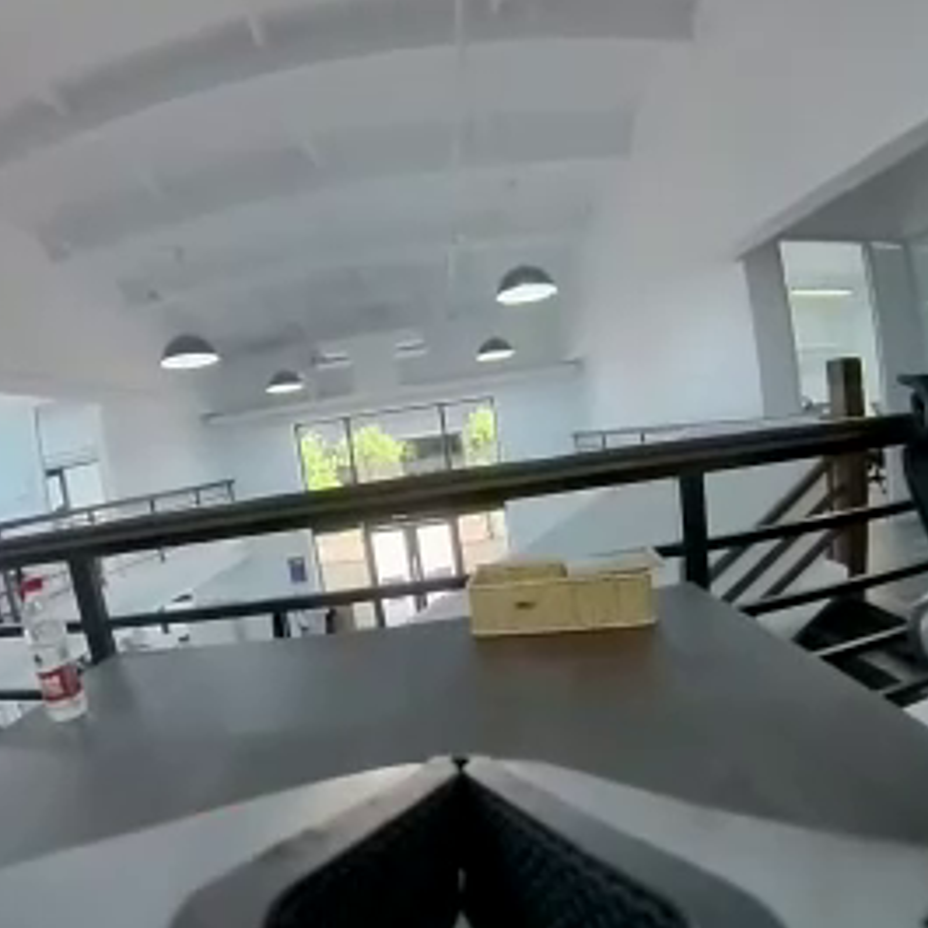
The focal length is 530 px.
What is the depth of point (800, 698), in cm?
52.6
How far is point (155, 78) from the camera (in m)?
2.655
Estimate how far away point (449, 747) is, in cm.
57.2
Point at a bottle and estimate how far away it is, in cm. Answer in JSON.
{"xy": [47, 639], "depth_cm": 68.4}
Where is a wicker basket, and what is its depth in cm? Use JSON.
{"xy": [513, 593], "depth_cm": 86.5}
